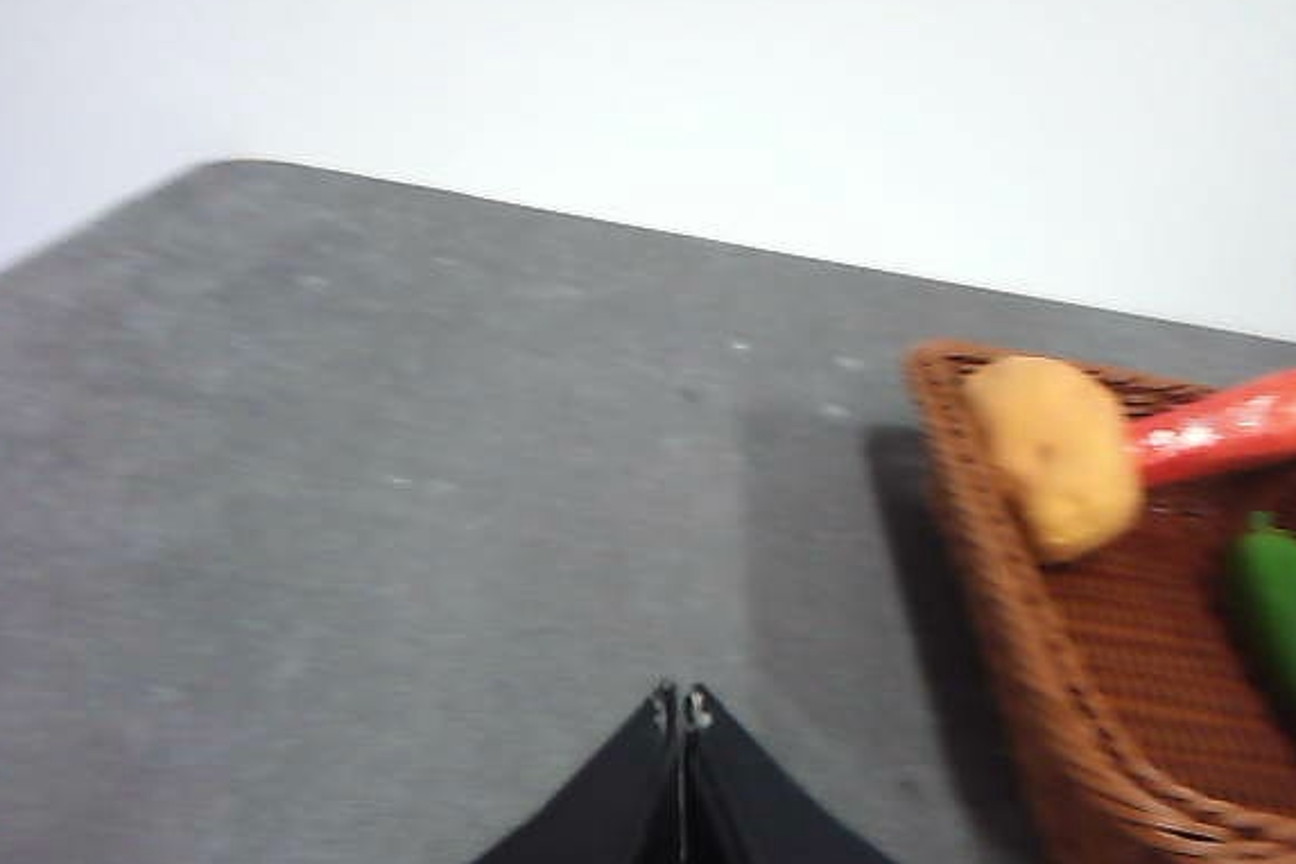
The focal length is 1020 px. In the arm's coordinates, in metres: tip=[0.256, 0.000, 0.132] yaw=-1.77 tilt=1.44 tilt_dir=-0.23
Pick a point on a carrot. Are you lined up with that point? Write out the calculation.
Carrot: at (1242, 421)
Where the gripper would land if it went straight down: below the picture
Offset right in the picture ≈ 0.243 m
Offset up in the picture ≈ 0.288 m
Picture right, in the arm's axes = (cos(yaw), sin(yaw)) = (cos(-1.77), sin(-1.77)) = (-0.198, -0.980)
Picture up, in the arm's axes = (-sin(yaw), cos(yaw)) = (0.980, -0.198)
Move = offset right × picture right + offset up × picture up = 0.243 × (-0.198, -0.980) + 0.288 × (0.980, -0.198) = (0.234, -0.295) m
Target = tip + move = (0.256, 0.000) + (0.234, -0.295) = (0.490, -0.295) m
Distance to move = √(0.234² + (-0.295)²) = 0.377 m
Lined up (within 0.02 m)? 0.377 ≥ 0.02, so no
